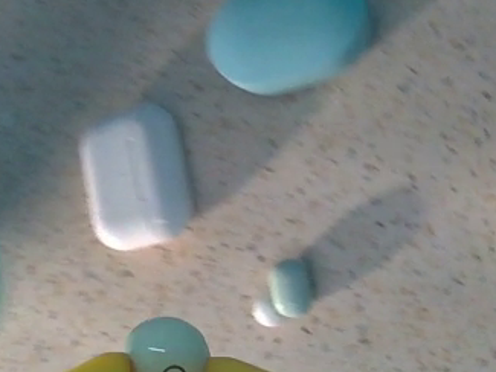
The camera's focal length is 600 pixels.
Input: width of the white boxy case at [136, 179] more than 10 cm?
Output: Nope.
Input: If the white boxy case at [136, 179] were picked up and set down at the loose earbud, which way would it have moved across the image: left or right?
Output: Right.
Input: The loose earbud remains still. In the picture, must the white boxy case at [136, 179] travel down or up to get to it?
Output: Down.
